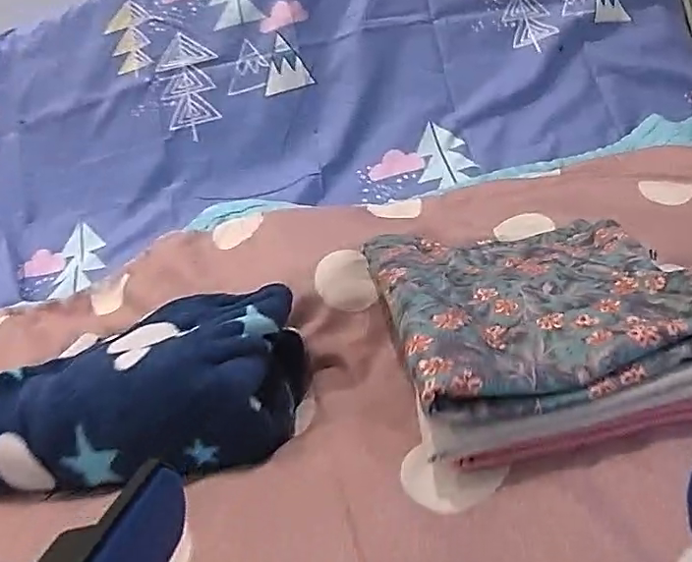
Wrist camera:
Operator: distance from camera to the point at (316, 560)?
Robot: Around 30.5 centimeters.
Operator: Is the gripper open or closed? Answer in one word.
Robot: Open
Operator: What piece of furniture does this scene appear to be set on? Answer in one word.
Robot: Bed
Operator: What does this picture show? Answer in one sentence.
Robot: A dark blue bundle of fabric with stars and a folded stack of cloth topped by a floral print lie on a pinkish-brown spotted cover, with a purple tree-print fabric behind them.
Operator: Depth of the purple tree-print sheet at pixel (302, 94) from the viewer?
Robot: Around 94.2 centimeters.
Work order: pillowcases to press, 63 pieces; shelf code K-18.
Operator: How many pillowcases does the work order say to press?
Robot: 63 pieces
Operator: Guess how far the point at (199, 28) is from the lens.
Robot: Around 92.6 centimeters.
